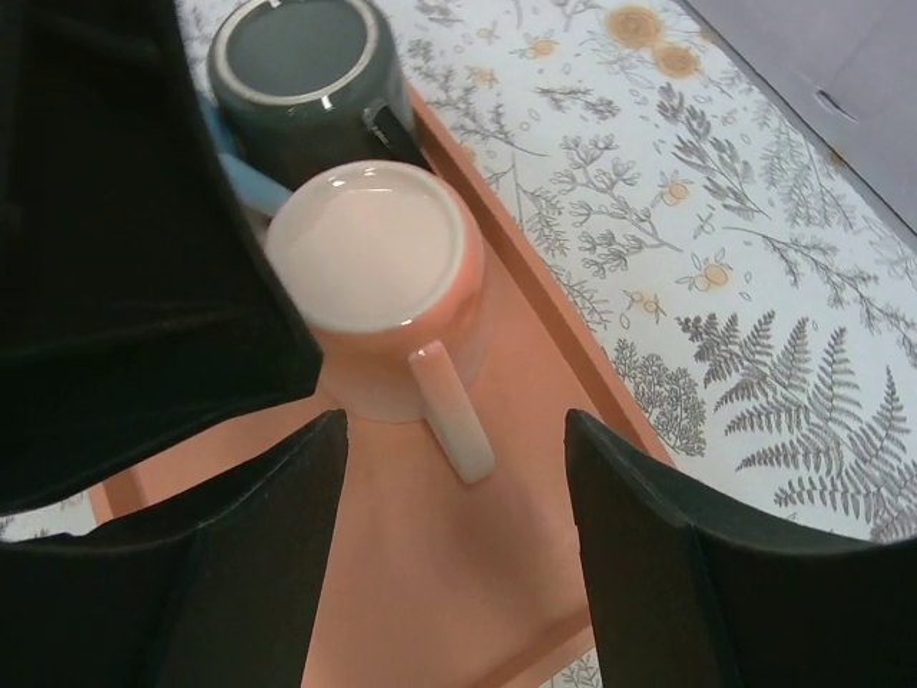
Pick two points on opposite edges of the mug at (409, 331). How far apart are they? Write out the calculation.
True span: about 14.0 cm
Opposite edges: (341, 167), (472, 480)
Apparent span = sqrt((472 - 341)^2 + (480 - 167)^2) = 339 px
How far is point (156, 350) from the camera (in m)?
0.098
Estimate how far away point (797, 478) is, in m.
0.272
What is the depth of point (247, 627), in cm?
8.2
